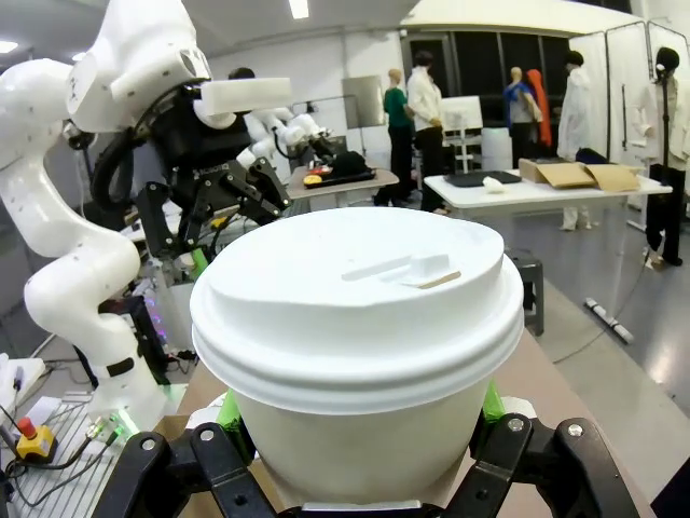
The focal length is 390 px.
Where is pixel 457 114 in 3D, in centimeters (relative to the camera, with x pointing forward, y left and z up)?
(448.3, -138.7, 189.3)

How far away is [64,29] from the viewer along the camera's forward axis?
281.0 cm

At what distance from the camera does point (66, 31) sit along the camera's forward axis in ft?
9.343

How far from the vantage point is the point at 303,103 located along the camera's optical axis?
5.717 metres

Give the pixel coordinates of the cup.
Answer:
[360,313]

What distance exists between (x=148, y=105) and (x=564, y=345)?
2.199 meters

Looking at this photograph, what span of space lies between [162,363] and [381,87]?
5.253 m

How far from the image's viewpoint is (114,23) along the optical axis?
0.972 ft

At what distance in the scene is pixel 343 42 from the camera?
17.854 ft

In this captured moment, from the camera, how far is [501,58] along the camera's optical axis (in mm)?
5565

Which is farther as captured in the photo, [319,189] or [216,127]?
[319,189]

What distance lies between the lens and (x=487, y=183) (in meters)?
1.553

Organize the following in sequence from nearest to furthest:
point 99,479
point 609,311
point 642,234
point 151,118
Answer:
1. point 151,118
2. point 99,479
3. point 609,311
4. point 642,234

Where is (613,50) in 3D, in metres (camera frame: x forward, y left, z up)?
(3.705, -3.523, 2.859)

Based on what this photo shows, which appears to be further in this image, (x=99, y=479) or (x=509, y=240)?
(x=509, y=240)

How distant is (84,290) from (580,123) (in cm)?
365.4

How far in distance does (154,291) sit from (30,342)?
1788mm

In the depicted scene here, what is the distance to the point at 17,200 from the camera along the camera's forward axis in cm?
51.6
